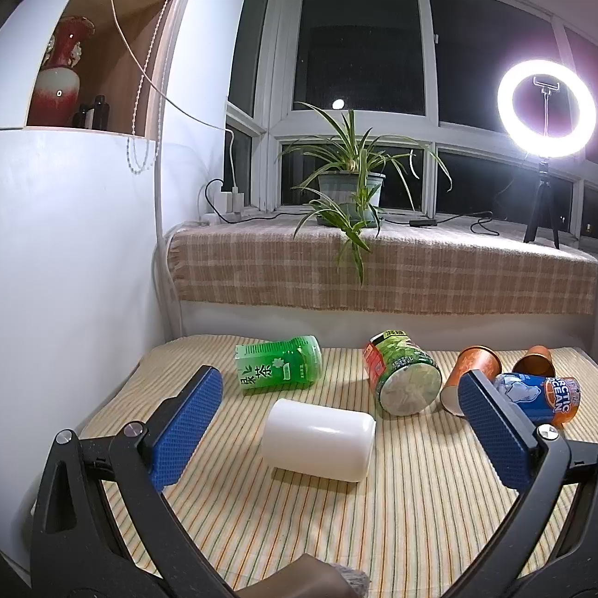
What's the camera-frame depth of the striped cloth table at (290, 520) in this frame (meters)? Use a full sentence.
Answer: Looking through the camera, the striped cloth table at (290, 520) is about 0.189 m away.
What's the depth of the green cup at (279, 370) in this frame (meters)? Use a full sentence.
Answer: Looking through the camera, the green cup at (279, 370) is about 0.360 m away.
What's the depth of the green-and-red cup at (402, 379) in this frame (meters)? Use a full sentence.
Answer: Looking through the camera, the green-and-red cup at (402, 379) is about 0.307 m away.
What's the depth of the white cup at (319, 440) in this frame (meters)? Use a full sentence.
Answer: Looking through the camera, the white cup at (319, 440) is about 0.220 m away.
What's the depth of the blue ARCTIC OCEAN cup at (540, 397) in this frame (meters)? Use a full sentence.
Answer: Looking through the camera, the blue ARCTIC OCEAN cup at (540, 397) is about 0.267 m away.
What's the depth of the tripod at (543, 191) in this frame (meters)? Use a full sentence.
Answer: Looking through the camera, the tripod at (543, 191) is about 0.509 m away.
